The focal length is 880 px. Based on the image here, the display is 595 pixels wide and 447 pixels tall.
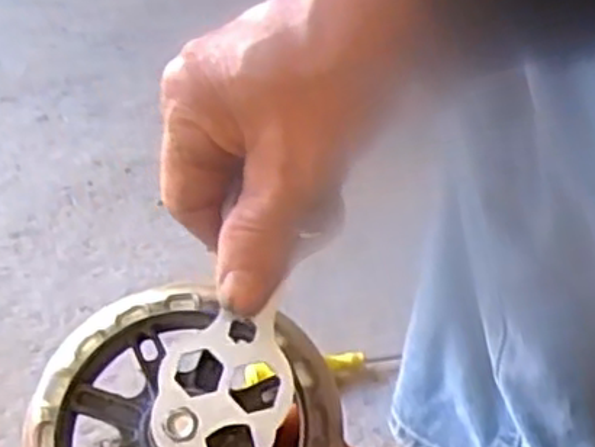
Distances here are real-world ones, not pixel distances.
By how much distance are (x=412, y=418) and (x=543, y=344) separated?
0.132 metres

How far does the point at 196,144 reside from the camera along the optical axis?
0.298 metres

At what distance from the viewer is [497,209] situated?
47.0 cm

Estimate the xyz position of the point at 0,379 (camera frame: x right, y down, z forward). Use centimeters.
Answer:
(-27.2, 14.3, 82.0)

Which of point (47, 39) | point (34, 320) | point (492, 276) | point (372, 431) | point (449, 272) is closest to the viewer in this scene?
point (492, 276)

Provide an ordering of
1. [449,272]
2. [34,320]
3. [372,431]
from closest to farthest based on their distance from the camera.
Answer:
[449,272] < [372,431] < [34,320]

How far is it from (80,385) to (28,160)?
2.672ft

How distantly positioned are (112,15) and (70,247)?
0.646m

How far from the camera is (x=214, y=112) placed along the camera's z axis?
28.9 centimetres

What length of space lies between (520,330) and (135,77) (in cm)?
92.2

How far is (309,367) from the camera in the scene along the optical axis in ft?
1.012

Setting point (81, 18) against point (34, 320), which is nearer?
point (34, 320)

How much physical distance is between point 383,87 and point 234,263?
7.7cm

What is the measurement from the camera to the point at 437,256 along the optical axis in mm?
543

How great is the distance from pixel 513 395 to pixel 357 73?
0.297m

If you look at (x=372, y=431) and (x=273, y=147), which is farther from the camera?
(x=372, y=431)

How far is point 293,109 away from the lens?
11.10 inches

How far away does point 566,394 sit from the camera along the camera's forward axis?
49.2 cm

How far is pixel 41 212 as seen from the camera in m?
0.998

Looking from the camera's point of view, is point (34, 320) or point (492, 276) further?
point (34, 320)

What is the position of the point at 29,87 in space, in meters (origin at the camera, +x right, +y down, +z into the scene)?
(-0.365, -0.185, 1.222)

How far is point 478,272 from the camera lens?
0.495 meters

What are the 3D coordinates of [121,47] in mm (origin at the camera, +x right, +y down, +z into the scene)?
(-277, -278, 1403)
